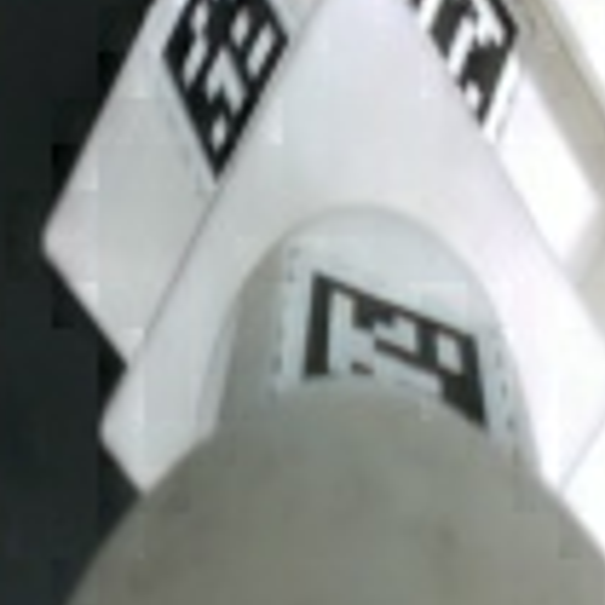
Figure out whether the surface at (515,204) or the surface at (2,481) is nearer the camera.
Answer: surface at (515,204)
Range to the surface at (83,210), in centimetres? Digits only.
Answer: 18.1
How far do you reckon the surface at (169,411) is from the surface at (596,169), in centimetres? Digits only.
Answer: 9.3
